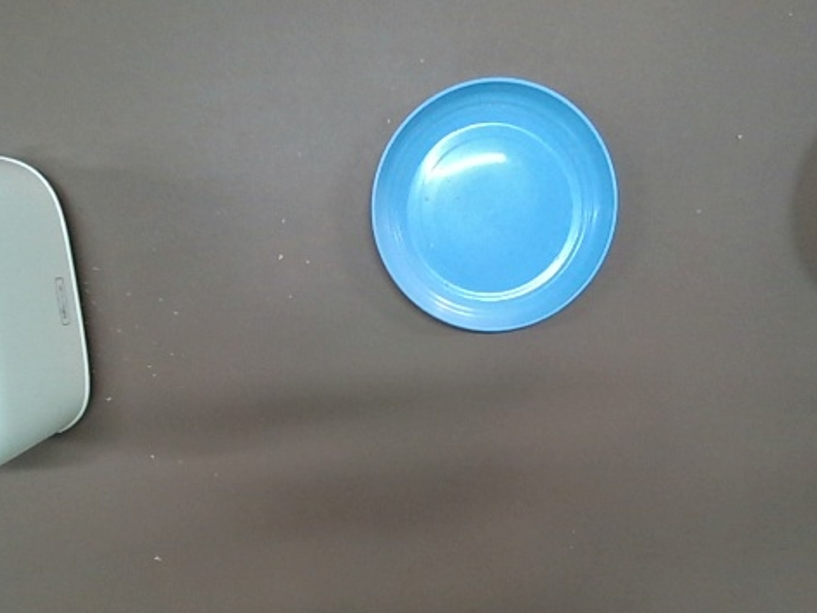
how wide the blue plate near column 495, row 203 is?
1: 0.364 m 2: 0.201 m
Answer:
2
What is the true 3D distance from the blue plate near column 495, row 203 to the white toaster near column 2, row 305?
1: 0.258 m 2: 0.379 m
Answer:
2
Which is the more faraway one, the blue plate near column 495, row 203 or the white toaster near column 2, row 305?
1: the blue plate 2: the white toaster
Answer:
1
